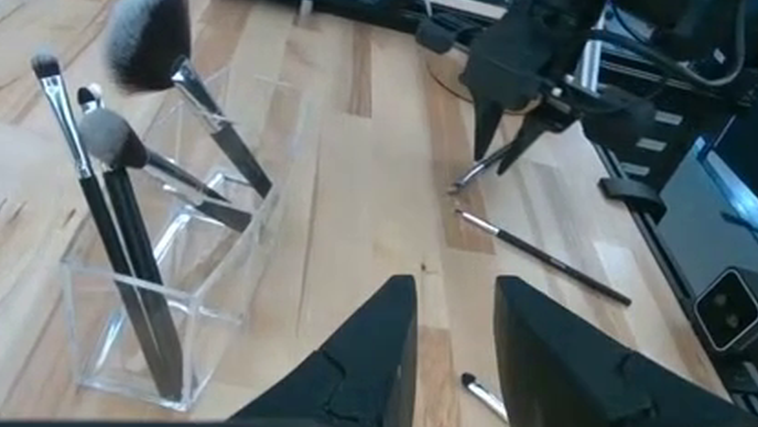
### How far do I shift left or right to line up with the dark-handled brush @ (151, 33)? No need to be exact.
From here, 135 millimeters to the left.

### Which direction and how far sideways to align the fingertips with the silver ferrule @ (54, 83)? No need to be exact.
Estimate: 149 millimeters to the left.

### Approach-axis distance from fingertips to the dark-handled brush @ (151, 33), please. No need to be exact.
I'd say 203 millimeters.

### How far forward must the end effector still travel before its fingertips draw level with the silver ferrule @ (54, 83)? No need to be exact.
That'd be 137 millimeters.

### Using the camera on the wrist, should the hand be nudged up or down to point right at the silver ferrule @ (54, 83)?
Up, in the image.

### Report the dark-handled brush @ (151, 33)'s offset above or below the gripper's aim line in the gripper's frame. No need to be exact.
Go 34 millimeters up.

